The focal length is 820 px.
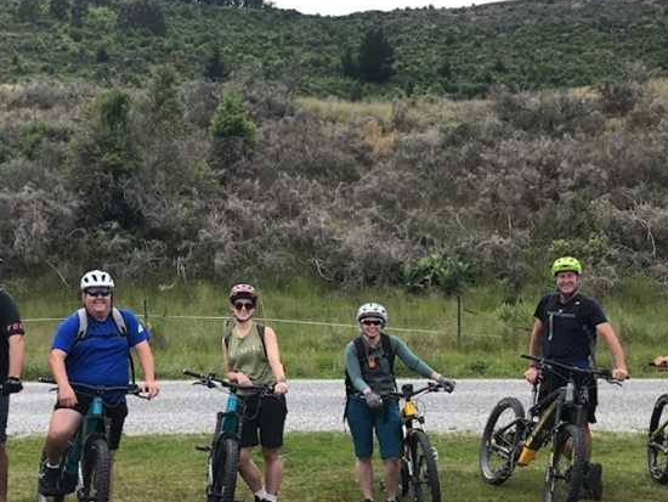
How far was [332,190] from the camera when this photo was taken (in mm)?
29603

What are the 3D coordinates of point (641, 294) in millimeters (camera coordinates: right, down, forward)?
(8126, 1178, 22283)

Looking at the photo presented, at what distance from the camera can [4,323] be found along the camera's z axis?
5.87 metres

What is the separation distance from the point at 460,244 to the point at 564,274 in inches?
689

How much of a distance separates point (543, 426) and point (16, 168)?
80.0 ft

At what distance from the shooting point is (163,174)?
27213 mm

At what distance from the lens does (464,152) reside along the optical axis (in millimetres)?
30992

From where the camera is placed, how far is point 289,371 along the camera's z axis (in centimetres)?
1537

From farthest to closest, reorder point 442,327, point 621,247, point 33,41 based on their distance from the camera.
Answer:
point 33,41
point 621,247
point 442,327

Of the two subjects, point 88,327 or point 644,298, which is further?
point 644,298

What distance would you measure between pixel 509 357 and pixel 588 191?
501 inches

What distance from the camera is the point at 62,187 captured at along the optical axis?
26.5 m

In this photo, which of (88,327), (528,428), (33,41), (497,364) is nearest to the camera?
(88,327)

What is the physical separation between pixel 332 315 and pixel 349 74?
28297 millimetres

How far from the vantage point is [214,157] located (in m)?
30.3

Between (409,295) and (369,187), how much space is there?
7.40 meters

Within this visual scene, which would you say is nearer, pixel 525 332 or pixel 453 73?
pixel 525 332

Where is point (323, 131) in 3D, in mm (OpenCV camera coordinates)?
(-436, -4744, 33269)

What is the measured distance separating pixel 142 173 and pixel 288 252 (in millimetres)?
5781

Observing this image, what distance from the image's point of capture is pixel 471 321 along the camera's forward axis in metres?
19.5

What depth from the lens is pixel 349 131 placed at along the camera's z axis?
33.7 metres

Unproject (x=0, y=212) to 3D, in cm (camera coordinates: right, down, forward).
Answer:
(-1067, -126, 2583)

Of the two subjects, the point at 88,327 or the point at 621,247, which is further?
the point at 621,247
